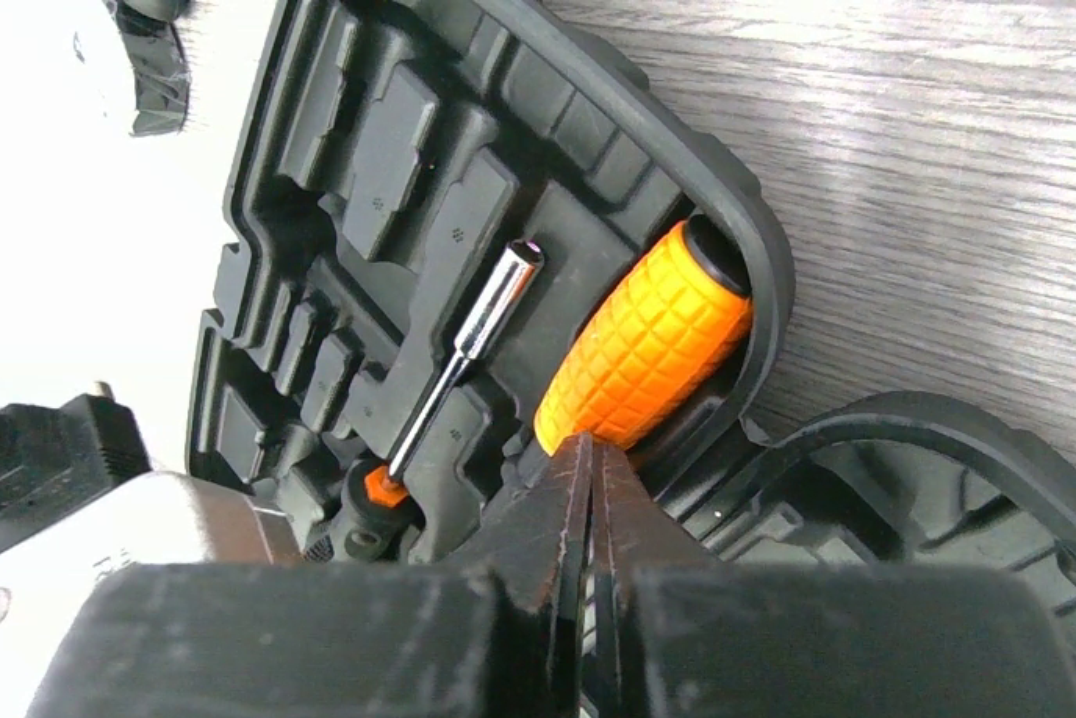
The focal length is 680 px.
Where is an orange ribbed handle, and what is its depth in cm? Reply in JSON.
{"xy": [667, 327], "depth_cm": 12.1}
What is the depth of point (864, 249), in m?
0.14
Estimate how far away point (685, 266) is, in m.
0.12
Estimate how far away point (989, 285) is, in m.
0.13
